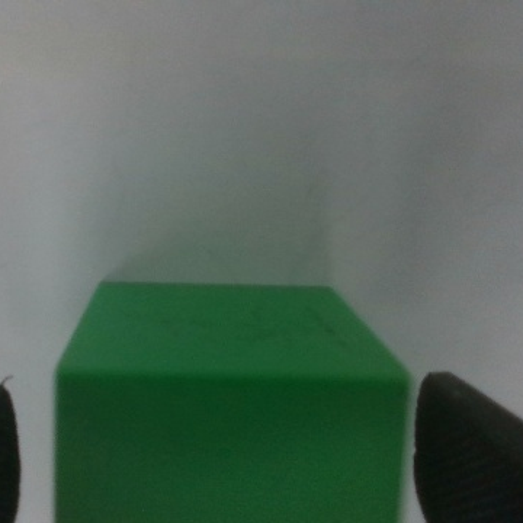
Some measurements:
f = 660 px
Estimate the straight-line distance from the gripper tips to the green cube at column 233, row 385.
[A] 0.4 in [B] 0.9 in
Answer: B
